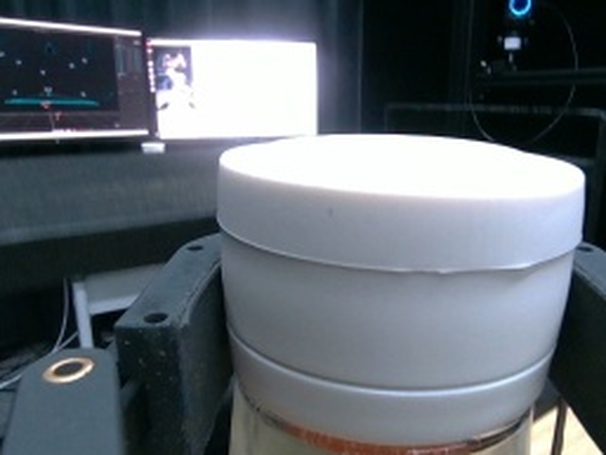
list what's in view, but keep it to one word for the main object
Jar

the spot at (55, 3) further from lens than the jar @ (399, 300)
yes

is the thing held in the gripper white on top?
Yes, its top is white.

Estimate the camera's range to the spot at (529, 27). Roughly is fine.
1332 mm

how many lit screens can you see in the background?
There are two lit screens.

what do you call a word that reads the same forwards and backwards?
A palindrome

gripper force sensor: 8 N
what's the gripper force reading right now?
The gripper force reads 8 N.

